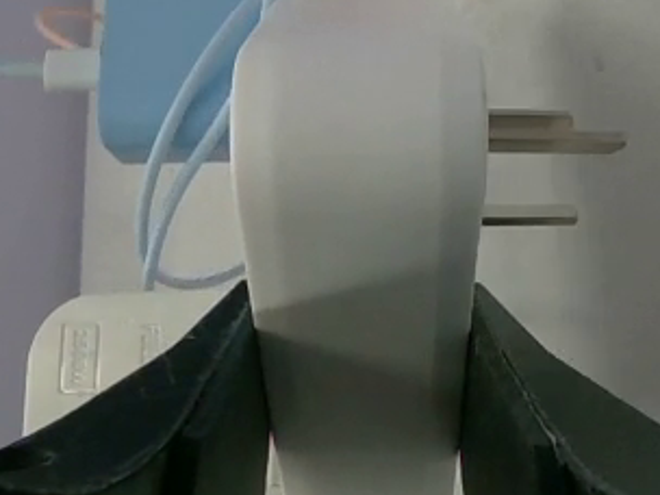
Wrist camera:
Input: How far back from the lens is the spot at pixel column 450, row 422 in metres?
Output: I'd say 0.130 meters.
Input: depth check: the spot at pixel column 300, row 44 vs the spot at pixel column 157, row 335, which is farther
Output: The farther one is the spot at pixel column 157, row 335.
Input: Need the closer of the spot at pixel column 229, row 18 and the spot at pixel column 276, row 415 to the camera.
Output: That's the spot at pixel column 276, row 415.
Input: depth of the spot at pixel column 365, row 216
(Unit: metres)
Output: Around 0.102 meters.
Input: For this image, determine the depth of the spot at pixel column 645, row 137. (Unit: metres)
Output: Maybe 0.189 meters.
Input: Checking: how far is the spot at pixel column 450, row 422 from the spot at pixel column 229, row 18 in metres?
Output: ~0.094 meters
